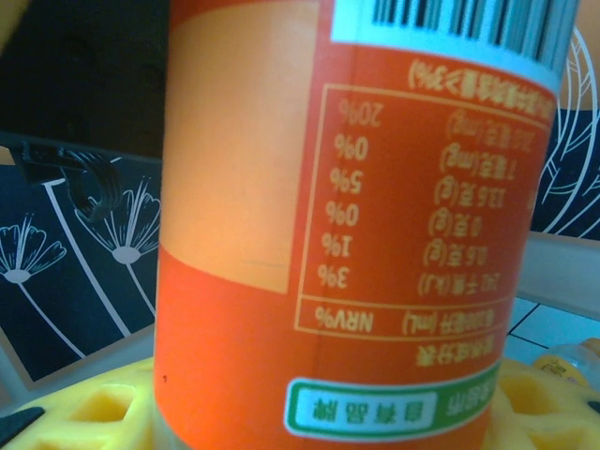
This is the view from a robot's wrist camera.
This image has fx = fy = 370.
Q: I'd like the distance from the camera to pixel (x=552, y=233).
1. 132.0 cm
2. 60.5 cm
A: 2
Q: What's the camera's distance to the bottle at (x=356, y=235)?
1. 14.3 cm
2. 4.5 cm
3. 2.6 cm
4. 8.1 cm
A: 2
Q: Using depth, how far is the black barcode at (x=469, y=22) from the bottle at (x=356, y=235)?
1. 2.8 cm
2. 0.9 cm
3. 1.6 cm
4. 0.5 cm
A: 1
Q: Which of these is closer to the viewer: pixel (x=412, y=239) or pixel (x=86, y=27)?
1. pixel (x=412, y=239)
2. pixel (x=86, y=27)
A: 1
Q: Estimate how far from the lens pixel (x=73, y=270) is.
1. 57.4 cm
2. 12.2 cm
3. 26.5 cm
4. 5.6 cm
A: 1
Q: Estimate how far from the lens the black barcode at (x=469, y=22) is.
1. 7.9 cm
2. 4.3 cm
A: 2
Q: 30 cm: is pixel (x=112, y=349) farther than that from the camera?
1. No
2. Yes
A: 2
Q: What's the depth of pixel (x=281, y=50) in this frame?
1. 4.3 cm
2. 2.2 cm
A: 1
